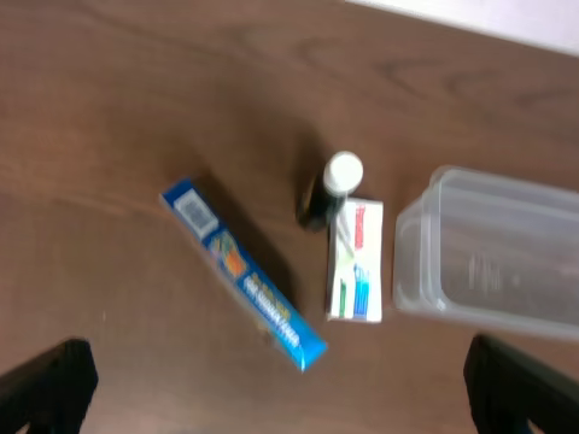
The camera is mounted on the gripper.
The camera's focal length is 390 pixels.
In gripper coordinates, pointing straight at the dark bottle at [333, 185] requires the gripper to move down.
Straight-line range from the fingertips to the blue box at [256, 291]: 19.6 cm.
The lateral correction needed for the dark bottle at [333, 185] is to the right.
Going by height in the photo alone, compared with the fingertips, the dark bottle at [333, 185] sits higher.
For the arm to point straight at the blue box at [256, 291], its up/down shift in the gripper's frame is 10.4 cm down.
